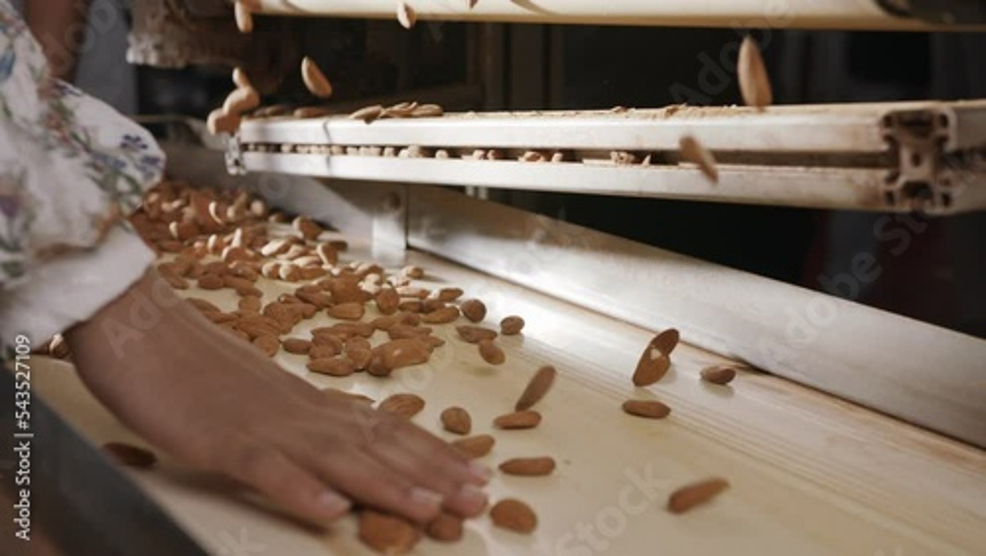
Question: What would the falling almond @ column 754, row 75 measure tip to tip, in inches? Return JSON.
Answer: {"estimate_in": 0.9}

Question: the depth at the falling almond @ column 754, row 75, in inches? Return JSON.
Answer: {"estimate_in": 21.4}

